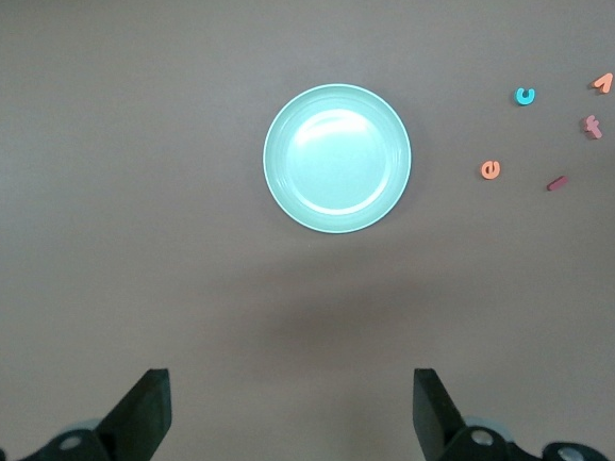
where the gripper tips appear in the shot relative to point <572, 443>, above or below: above
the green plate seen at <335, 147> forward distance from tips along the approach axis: 41.4 centimetres
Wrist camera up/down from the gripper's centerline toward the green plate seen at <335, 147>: up
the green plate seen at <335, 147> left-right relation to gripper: right
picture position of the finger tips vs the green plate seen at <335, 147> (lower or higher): lower
